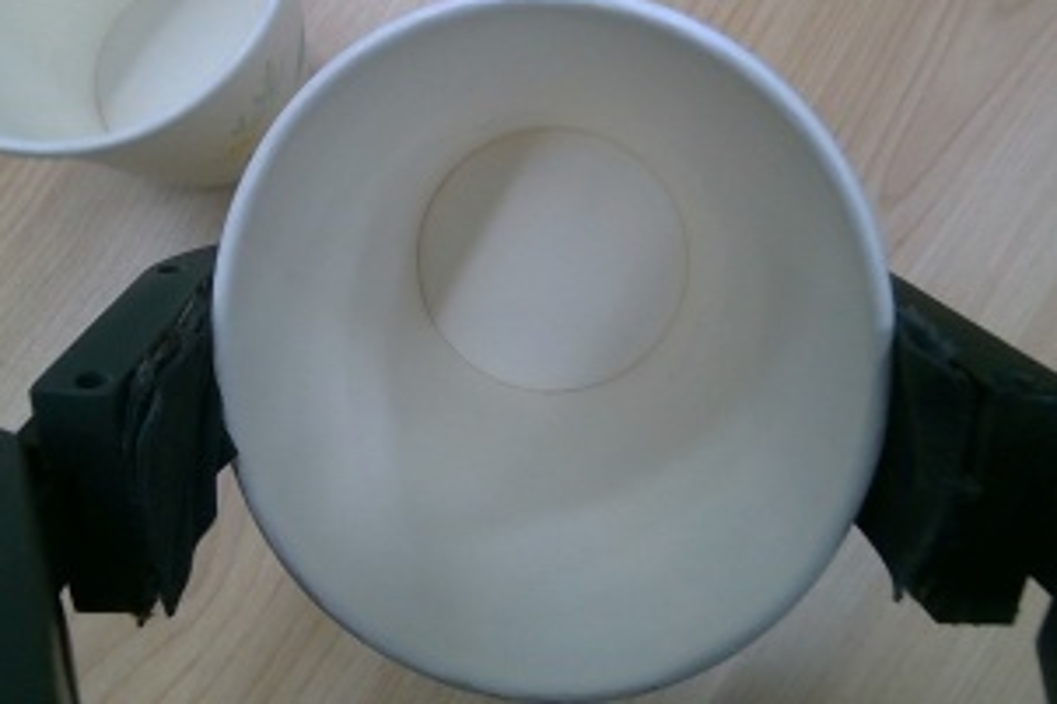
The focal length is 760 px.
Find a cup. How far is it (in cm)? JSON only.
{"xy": [558, 309], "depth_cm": 14.4}
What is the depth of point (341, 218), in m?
0.099
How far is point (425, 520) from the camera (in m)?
0.096
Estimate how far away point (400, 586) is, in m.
0.086
